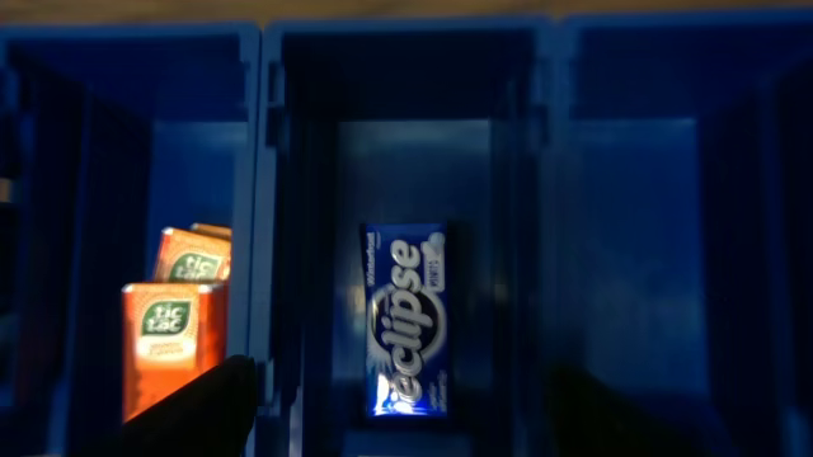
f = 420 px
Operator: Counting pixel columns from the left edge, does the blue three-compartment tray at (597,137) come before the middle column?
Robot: no
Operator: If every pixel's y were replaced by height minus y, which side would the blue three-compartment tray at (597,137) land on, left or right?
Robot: right
